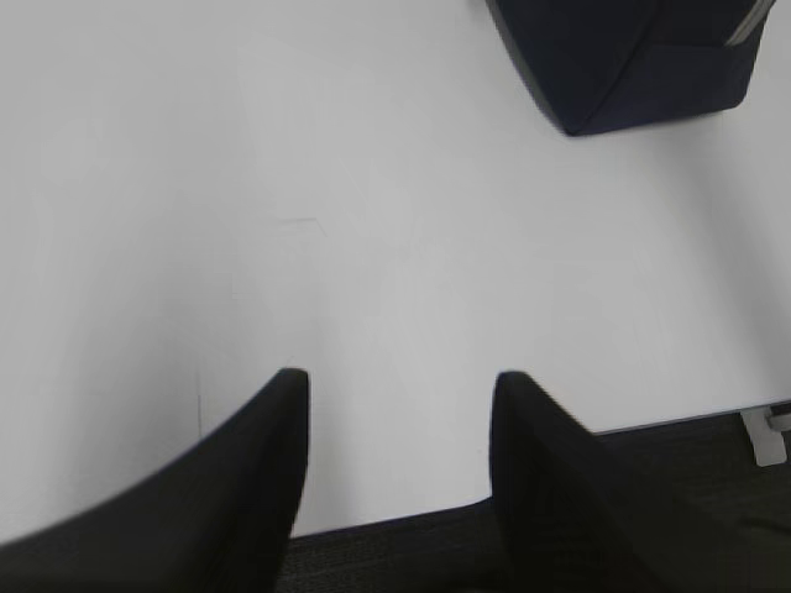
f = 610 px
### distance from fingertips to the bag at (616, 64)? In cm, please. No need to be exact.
Approximately 35 cm

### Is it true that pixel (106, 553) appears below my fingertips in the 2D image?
Yes

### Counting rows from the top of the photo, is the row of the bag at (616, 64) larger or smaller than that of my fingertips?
Smaller

